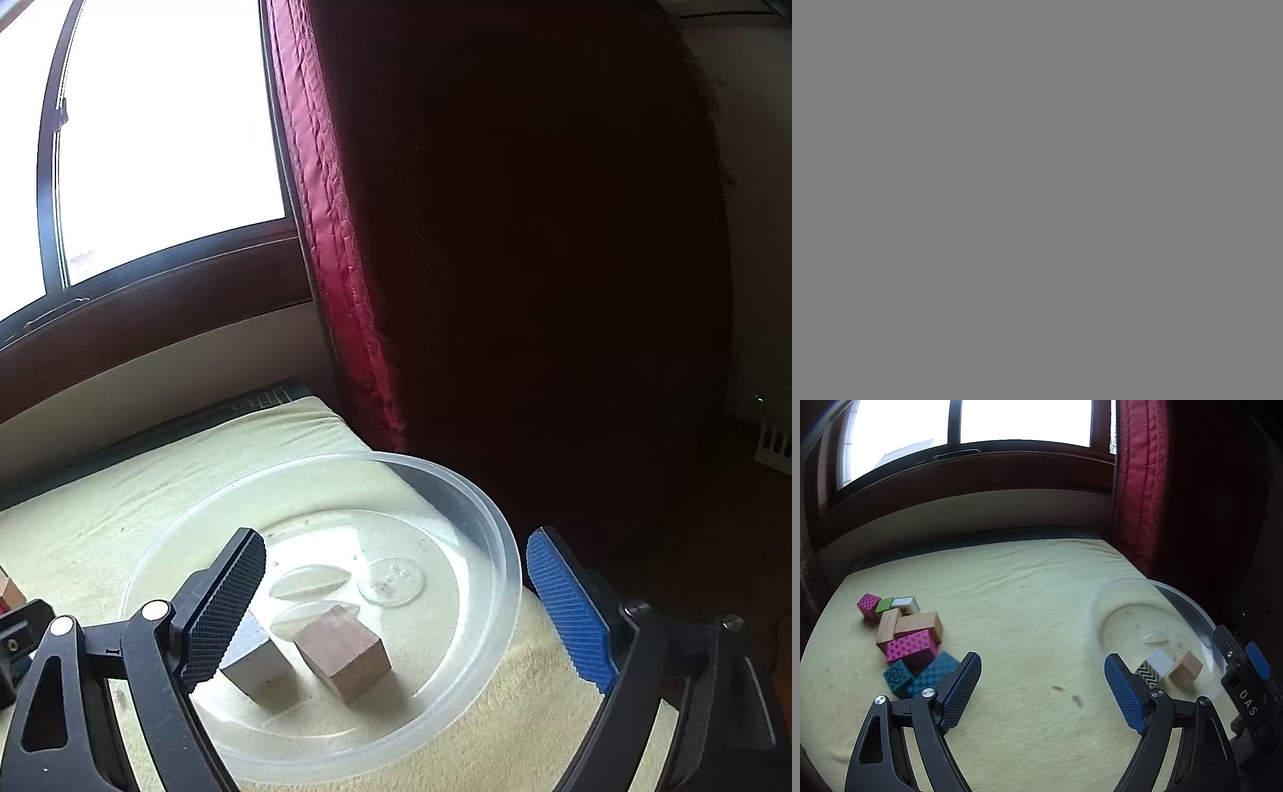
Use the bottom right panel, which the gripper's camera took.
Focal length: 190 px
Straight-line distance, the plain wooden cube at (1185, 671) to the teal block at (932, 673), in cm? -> ~26.4 cm
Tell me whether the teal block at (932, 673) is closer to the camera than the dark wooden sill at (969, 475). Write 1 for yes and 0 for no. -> 1
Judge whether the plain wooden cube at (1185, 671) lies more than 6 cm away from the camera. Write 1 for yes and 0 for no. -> 1
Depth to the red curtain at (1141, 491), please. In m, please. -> ~0.337 m
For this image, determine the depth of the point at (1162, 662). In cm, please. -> ~15.8 cm
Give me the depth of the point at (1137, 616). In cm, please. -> ~25.3 cm
